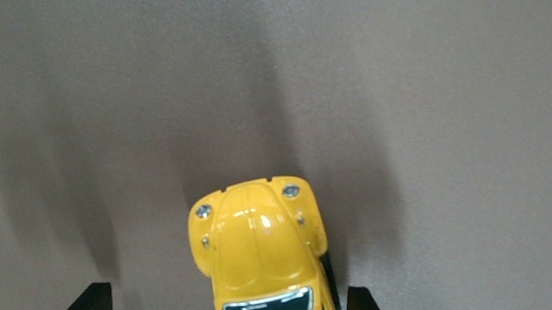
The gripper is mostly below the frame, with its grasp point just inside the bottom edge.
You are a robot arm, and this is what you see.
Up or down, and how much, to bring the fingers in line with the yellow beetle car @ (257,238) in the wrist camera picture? Up by 4.0 centimeters
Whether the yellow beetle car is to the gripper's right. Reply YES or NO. YES
